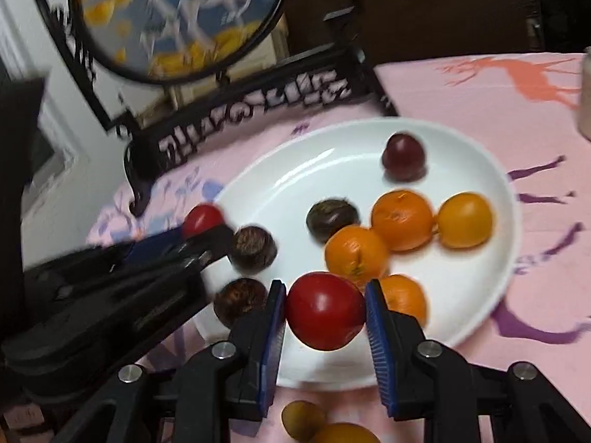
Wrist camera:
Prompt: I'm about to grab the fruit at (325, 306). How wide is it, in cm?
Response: 3.0

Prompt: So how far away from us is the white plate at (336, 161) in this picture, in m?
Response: 0.319

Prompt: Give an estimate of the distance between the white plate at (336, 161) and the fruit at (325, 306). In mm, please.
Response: 226

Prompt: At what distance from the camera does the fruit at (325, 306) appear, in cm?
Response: 10.9

